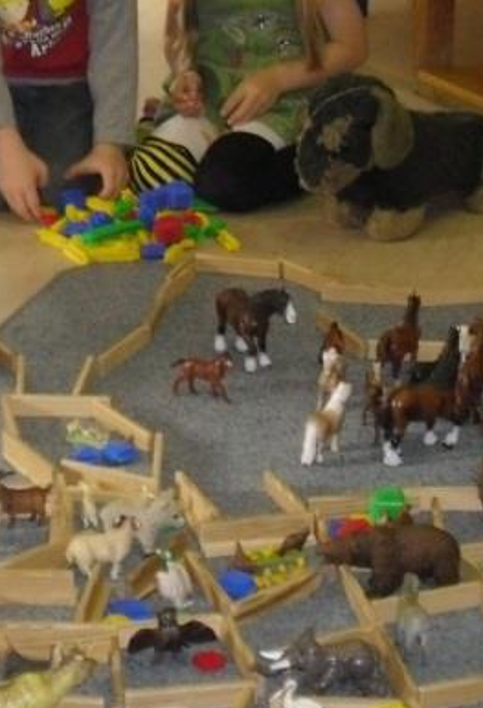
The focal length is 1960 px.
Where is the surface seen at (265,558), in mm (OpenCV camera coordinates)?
(22, 185, 1779)

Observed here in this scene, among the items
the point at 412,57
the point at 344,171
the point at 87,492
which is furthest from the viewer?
the point at 412,57

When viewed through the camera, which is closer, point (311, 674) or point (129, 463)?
point (311, 674)

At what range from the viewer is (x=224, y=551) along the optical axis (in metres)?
1.80

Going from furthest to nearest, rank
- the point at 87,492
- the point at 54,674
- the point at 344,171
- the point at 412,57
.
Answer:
the point at 412,57, the point at 344,171, the point at 87,492, the point at 54,674

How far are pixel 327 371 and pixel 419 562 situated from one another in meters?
0.34

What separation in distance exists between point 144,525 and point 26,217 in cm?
91

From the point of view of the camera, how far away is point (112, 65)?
105 inches

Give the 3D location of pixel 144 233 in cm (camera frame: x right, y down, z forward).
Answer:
(-13, -16, 253)

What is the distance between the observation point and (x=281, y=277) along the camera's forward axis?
243 centimetres

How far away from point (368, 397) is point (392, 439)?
49mm

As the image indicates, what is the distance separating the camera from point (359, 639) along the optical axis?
1.65m

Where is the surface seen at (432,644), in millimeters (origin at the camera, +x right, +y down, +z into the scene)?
(163, 248, 1677)

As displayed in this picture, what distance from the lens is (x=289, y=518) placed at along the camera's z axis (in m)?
1.81

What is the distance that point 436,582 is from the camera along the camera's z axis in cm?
172

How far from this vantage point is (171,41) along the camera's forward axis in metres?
2.78

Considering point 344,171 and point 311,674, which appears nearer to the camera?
point 311,674

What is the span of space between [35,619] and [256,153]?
109 centimetres

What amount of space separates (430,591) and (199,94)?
1.24m

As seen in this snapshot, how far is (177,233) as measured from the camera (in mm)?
2515

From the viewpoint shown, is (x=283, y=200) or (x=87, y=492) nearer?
(x=87, y=492)

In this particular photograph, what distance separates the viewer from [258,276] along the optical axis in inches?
95.9

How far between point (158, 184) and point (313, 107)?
299 mm
